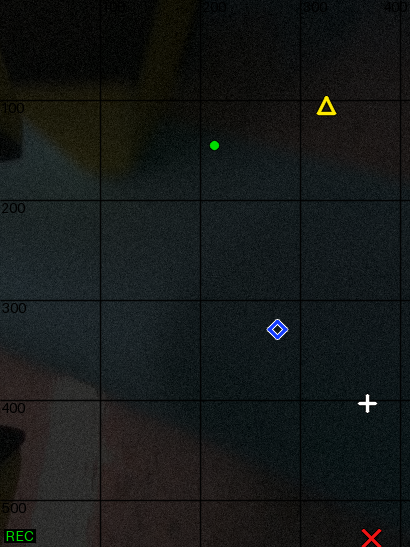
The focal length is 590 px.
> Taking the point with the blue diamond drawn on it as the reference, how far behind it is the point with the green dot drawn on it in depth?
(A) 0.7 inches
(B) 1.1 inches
B
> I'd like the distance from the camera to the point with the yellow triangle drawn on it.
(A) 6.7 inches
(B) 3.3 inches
A
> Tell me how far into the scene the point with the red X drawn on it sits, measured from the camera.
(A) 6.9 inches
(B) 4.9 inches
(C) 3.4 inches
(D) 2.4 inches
B
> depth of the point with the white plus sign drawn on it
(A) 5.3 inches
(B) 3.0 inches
A
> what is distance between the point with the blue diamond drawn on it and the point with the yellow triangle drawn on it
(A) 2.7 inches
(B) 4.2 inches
A
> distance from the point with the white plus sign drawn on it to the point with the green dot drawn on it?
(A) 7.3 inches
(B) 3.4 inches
B
